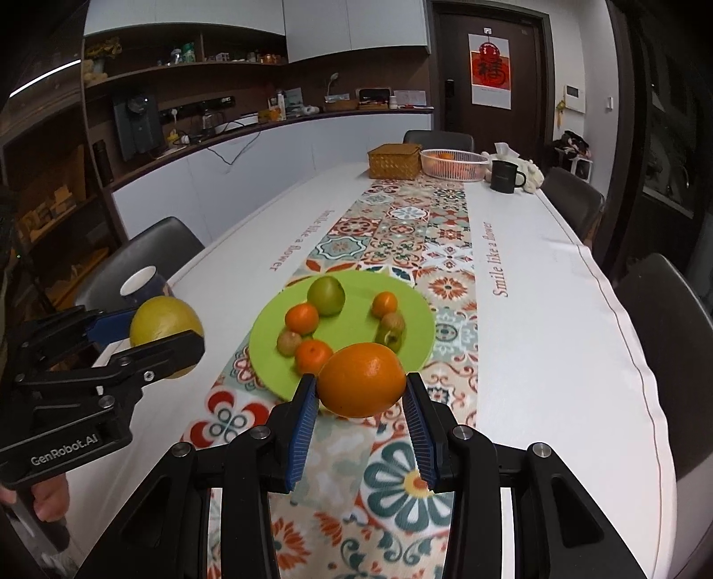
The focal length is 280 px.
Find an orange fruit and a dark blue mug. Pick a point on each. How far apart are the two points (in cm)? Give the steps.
Orange fruit: pixel (362, 381), depth ≈ 10.1 cm
Dark blue mug: pixel (147, 284), depth ≈ 32.2 cm
Difference across the image ≈ 32.8 cm
Depth difference = 32.2 − 10.1 = 22.1 cm
Straight-line distance = √(difference across the image² + depth difference²) = √(32.8² + 22.1²) = 39.6 cm
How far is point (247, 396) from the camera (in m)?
0.272
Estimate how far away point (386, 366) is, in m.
0.105
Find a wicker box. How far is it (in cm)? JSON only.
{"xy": [392, 159], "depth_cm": 79.9}
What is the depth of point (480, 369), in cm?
27.5
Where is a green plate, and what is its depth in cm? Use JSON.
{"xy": [347, 328], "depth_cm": 33.3}
